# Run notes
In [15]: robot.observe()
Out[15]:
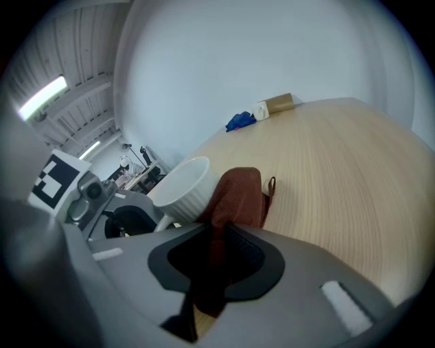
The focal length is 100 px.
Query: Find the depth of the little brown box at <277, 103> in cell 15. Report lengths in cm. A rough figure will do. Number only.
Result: 48
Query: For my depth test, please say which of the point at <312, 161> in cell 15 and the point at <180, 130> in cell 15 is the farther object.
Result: point at <180, 130> in cell 15
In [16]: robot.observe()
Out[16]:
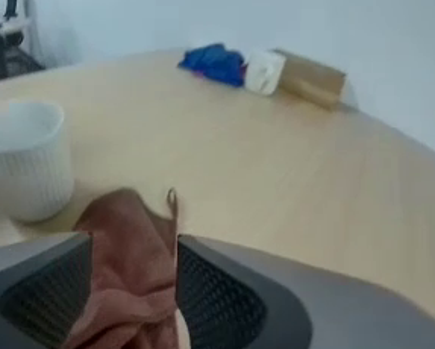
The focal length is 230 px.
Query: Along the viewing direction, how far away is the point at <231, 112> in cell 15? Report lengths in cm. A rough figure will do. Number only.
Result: 79
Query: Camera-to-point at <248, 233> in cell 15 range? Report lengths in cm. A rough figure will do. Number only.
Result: 8
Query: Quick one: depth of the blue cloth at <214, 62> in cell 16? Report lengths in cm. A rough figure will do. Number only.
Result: 58
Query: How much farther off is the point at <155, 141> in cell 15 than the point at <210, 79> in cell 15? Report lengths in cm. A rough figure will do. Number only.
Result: 122
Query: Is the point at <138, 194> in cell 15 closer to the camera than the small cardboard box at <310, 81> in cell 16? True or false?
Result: true
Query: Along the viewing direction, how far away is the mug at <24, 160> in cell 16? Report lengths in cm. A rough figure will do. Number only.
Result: 14
